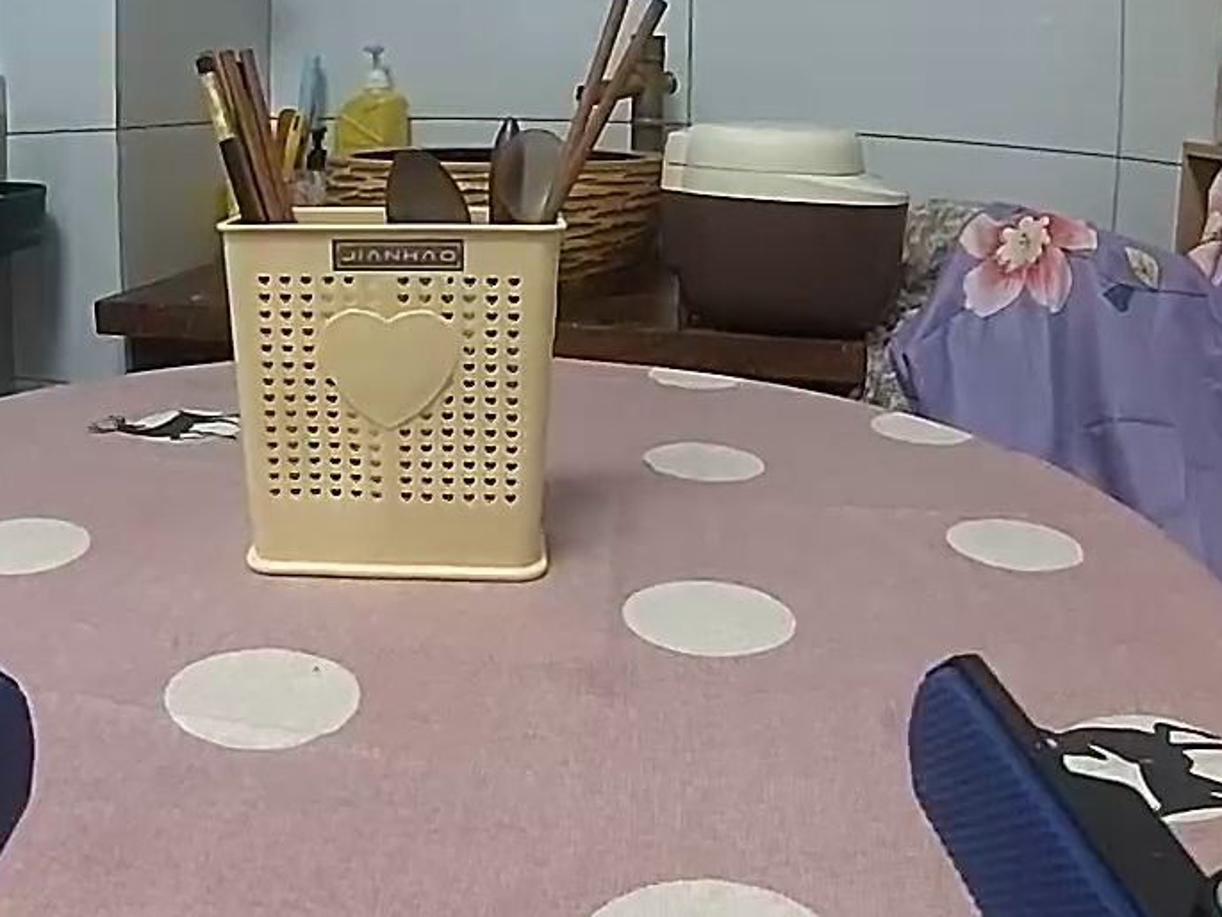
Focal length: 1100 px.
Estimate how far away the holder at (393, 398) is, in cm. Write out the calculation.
True size ≈ 13.1 cm
Edges: (239, 386), (547, 402)
Apparent size = √((547 - 239)² + (402 - 386)²) = 308 px
Distance = focal length · true size / apparent size = 1100 · 13.1 / 308 = 46.8 cm
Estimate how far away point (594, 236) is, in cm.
110.2
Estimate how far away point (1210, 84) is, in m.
1.216
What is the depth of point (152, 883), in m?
0.271
